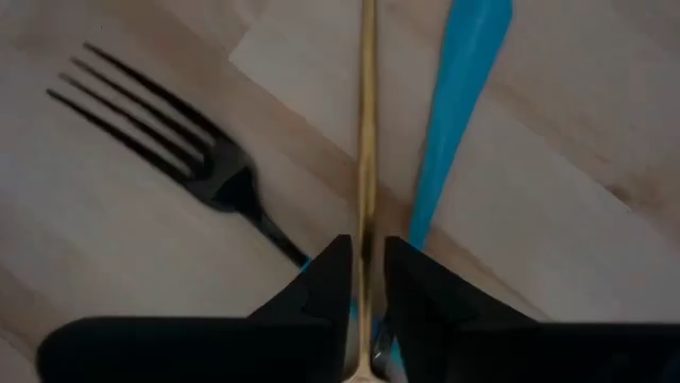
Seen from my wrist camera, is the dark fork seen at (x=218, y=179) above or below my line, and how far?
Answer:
0.020 m up
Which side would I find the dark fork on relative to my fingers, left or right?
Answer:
Left
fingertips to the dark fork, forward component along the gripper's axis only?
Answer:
0.017 m
